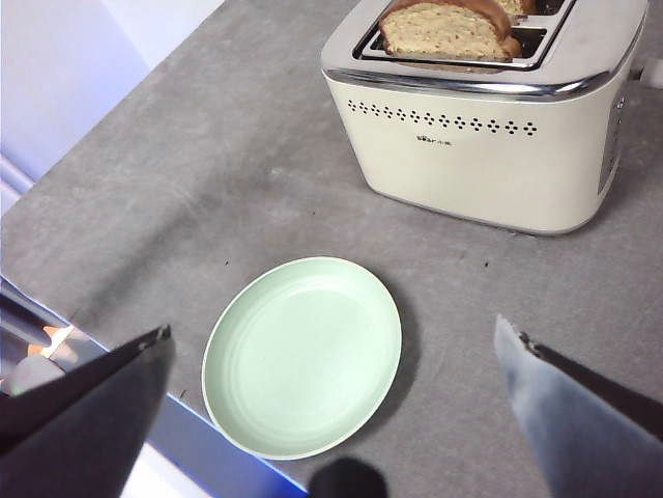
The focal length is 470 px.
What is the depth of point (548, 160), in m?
0.362
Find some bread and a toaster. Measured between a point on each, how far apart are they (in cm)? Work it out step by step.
Bread: pixel (470, 30), depth ≈ 34.2 cm
Toaster: pixel (508, 144), depth ≈ 36.4 cm
Difference in the image plane ≈ 8.6 cm
Depth difference = 36.4 − 34.2 = 2.2 cm
Distance = √(difference in the image plane² + depth difference²) = √(8.6² + 2.2²) = 8.9 cm
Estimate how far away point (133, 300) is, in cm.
57.6
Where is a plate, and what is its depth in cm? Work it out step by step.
Position in the image: (303, 353)
Edges: (225, 434), (378, 280)
Size in pixels = √((378 − 225)² + (434 − 280)²) = 217 px
Real size ≈ 19.4 cm
Distance = focal length × real size / size in pixels = 470 × 19.4 / 217 = 42.0 cm
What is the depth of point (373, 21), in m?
0.427
